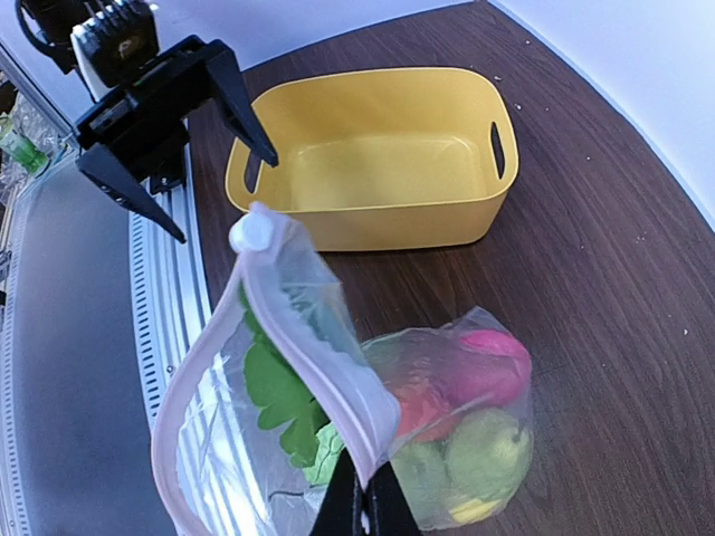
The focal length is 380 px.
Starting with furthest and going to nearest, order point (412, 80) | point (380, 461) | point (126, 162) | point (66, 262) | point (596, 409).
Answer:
point (66, 262)
point (412, 80)
point (596, 409)
point (126, 162)
point (380, 461)

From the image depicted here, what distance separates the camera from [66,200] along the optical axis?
2.007 ft

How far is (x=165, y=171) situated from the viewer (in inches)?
22.07

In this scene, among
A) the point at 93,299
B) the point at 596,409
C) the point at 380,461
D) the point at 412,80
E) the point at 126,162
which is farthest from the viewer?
the point at 93,299

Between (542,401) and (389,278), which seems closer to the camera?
(542,401)

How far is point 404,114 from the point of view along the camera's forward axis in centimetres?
48.9

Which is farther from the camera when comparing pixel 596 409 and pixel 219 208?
pixel 219 208

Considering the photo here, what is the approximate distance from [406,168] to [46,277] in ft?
2.186

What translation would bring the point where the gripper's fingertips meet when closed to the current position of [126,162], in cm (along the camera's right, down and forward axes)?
(-16.0, -12.4, 12.2)

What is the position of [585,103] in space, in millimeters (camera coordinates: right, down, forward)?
(375, -273, 521)

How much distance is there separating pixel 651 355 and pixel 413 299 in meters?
0.303

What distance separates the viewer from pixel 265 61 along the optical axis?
66.9 cm

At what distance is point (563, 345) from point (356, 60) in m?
0.581

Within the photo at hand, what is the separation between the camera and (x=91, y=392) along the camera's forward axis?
0.427m

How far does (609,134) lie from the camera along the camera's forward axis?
0.487 m

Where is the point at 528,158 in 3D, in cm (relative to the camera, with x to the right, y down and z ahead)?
(23.5, -15.2, 48.7)

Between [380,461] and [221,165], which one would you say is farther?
[221,165]

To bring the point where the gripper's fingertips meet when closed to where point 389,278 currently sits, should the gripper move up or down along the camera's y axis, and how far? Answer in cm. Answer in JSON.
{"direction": "up", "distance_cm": 3.9}

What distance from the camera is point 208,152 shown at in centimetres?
58.4

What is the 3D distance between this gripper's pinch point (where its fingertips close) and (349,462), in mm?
13

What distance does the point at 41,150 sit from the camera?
2.266ft

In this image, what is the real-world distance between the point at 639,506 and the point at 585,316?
237 millimetres

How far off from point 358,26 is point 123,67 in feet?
2.294

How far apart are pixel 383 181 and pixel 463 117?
0.461 feet

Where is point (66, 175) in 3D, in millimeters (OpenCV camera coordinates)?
(-661, -200, 648)

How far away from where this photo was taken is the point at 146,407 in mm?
411

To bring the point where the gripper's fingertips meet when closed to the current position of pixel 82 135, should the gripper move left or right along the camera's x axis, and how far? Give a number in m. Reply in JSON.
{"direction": "left", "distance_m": 0.169}
